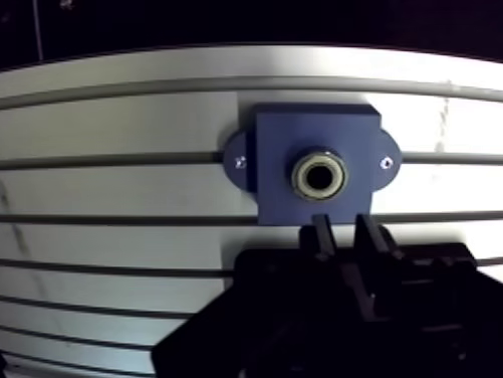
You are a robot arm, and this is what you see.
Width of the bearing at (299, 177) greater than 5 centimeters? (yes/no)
no
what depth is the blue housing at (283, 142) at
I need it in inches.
approx. 9.0 inches
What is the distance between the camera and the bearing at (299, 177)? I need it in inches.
approx. 8.9 inches
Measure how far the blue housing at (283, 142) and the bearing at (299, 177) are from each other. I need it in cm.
approx. 2.3 centimeters
